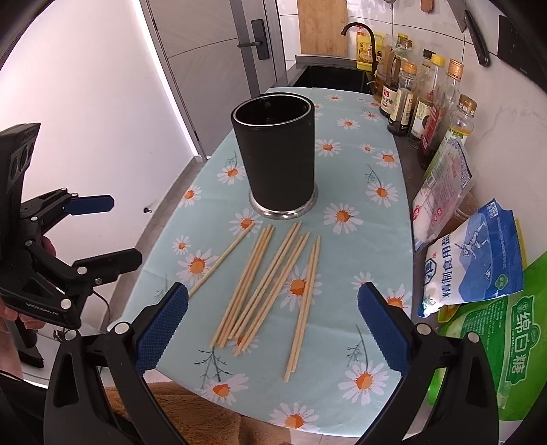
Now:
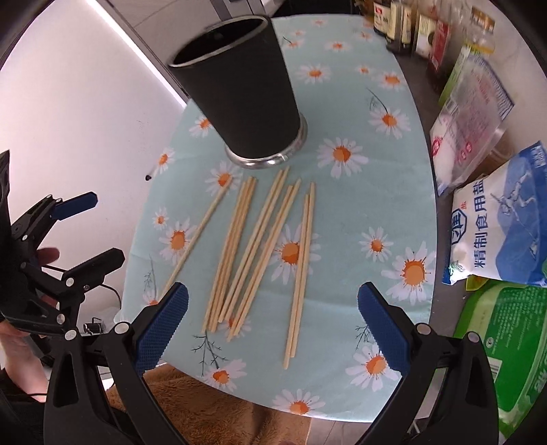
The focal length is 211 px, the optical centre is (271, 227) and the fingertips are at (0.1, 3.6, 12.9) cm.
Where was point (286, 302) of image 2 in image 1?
[291, 326]
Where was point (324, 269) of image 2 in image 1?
[324, 301]
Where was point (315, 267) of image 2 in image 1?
[316, 299]
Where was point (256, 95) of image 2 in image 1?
[292, 161]
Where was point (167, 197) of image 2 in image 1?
[190, 228]
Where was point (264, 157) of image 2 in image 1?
[282, 211]
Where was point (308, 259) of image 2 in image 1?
[311, 292]
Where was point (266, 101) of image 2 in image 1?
[298, 167]
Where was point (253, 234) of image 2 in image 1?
[268, 270]
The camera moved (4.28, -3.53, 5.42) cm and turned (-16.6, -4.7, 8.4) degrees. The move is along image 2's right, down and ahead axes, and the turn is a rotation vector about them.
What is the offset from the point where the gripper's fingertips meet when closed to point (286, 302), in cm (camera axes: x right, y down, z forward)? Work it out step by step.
Same point in image 1: (291, 326)
Lens distortion: too large to triangulate
Depth by eye ≈ 21.1 cm
Right of the camera ≈ 1.6 cm
Down from the camera ≈ 7.9 cm
From the fingertips = (right, down, depth) - fingertips = (1.6, 7.9, 21.1) - (0.1, 3.6, 12.9) = (1.5, 4.3, 8.2) cm
Would closing now pinch that exact spot? no
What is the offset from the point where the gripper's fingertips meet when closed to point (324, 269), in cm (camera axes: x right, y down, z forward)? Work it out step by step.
Same point in image 1: (324, 301)
Lens distortion: too large to triangulate
Depth by eye ≈ 20.9 cm
Right of the camera ≈ 5.5 cm
Down from the camera ≈ 4.4 cm
From the fingertips = (right, down, depth) - fingertips = (5.5, 4.4, 20.9) - (0.1, 3.6, 12.9) = (5.4, 0.8, 8.0) cm
Would closing now pinch that exact spot? no
